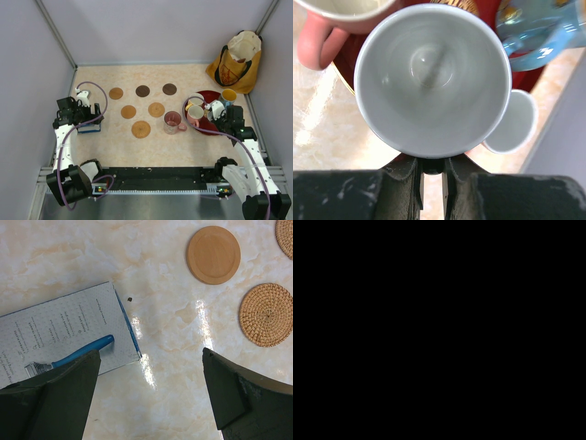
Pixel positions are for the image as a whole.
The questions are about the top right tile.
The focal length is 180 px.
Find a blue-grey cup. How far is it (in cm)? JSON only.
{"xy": [431, 77], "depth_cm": 13.3}
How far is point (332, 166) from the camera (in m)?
0.225
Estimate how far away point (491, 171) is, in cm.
31.0
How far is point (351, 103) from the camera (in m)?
0.216
